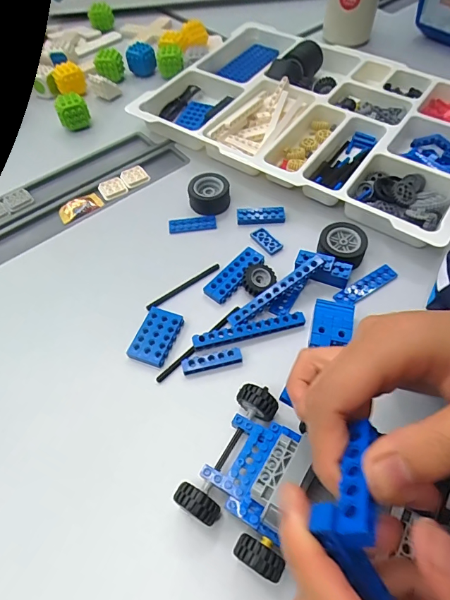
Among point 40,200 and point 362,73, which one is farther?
point 362,73

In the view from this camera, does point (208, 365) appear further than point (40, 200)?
No

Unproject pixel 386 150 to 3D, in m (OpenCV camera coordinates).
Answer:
(0.167, -0.154, 0.416)

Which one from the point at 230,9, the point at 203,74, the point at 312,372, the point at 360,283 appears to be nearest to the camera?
the point at 312,372

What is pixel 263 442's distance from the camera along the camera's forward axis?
0.888ft

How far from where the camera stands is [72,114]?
0.489 metres

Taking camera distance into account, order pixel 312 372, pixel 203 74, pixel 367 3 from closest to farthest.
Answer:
1. pixel 312 372
2. pixel 203 74
3. pixel 367 3

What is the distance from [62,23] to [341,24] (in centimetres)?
45.8

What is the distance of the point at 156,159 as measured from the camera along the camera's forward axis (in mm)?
476

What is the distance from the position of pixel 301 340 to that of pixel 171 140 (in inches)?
11.78

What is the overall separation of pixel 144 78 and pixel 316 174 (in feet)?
1.050

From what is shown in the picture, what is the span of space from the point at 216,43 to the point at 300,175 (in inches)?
13.81

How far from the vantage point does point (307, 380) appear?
21.9 centimetres

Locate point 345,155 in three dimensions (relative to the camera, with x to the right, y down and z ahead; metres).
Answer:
(0.135, -0.161, 0.450)

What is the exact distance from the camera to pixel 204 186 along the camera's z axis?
0.420 m

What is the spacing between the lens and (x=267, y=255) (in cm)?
38.6

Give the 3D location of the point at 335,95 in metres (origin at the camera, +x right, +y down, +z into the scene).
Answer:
(0.133, -0.247, 0.486)

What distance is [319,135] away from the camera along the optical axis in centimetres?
46.5

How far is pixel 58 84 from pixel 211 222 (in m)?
0.323

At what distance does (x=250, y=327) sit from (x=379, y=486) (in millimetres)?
209

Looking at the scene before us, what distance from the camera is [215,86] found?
20.23 inches

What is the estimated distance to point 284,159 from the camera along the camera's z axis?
1.430 feet

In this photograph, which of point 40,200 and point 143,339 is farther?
point 40,200
